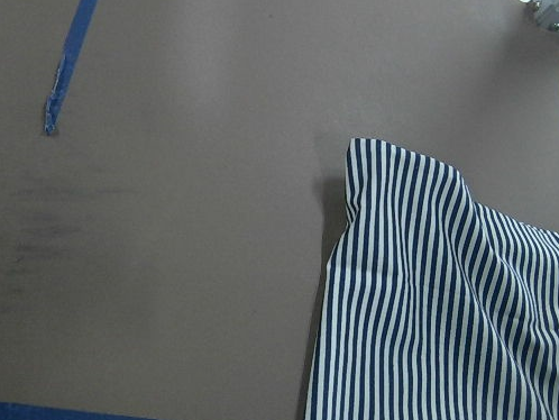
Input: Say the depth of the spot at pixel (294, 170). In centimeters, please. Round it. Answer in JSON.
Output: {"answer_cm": 34}
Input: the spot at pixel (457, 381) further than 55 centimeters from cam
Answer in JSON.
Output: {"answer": false}
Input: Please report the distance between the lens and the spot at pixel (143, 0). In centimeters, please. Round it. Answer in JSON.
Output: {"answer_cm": 35}
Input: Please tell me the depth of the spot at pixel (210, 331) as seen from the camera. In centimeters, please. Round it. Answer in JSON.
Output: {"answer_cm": 28}
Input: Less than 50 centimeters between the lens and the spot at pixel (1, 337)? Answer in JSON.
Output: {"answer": true}
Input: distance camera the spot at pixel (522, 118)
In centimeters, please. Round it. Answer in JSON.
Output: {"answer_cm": 43}
